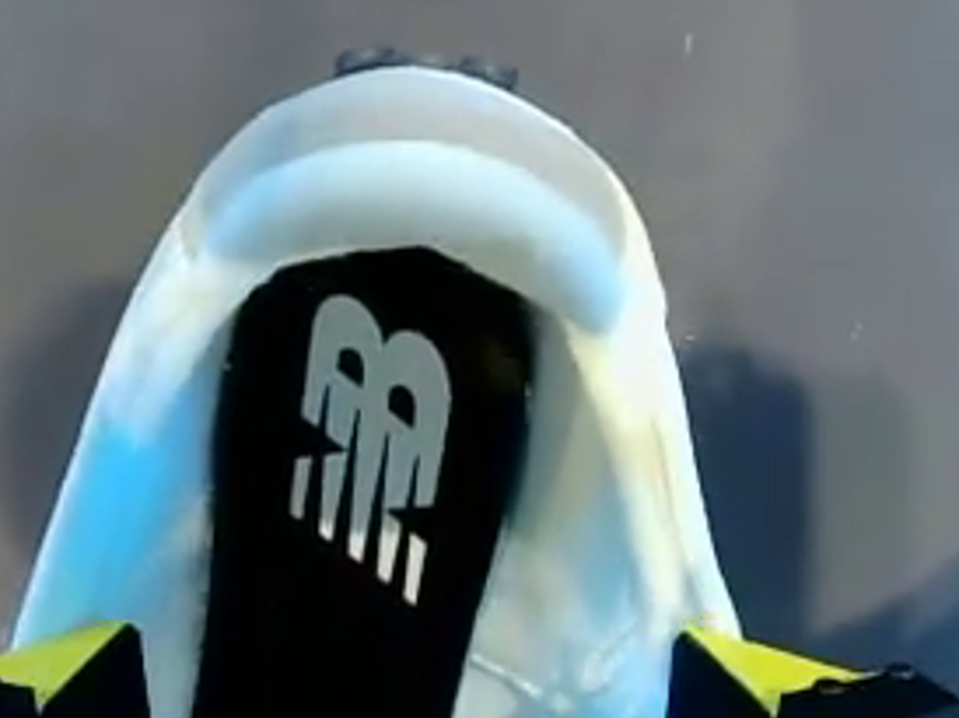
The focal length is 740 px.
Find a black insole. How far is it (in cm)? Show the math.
Location: (320, 604)
Endpoints: (213, 535), (491, 566)
Apparent size = √((491 − 213)² + (566 − 535)²) = 280 px
Actual size ≈ 5.5 cm
Depth = focal length × actual size ÷ apparent size = 740 × 5.5 ÷ 280 = 14.5 cm
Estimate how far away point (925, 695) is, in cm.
6.6
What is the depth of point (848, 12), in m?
0.19
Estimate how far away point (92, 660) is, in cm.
8.9
